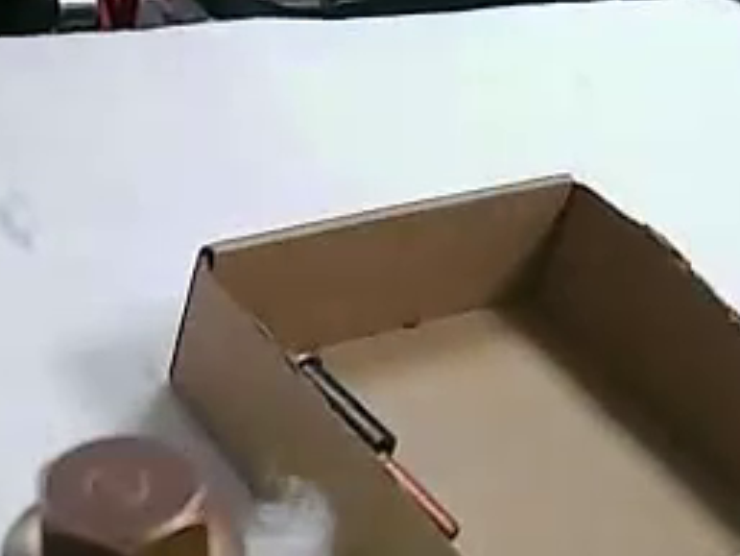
The scene depth at the surface at x=585, y=471 is 40.9 centimeters.
Seen from the camera, of the surface at x=27, y=551 and the surface at x=384, y=430 the further one is the surface at x=384, y=430.
The camera sees the surface at x=637, y=208 at a depth of 55.3 centimeters.
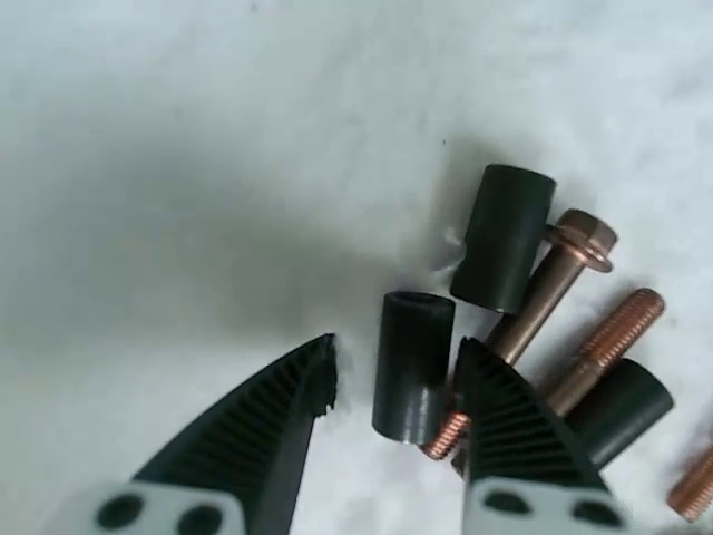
The scene depth at the surface at x=224, y=75 is 11.5 centimeters.
The camera sees the surface at x=697, y=66 at a depth of 14.2 centimeters.
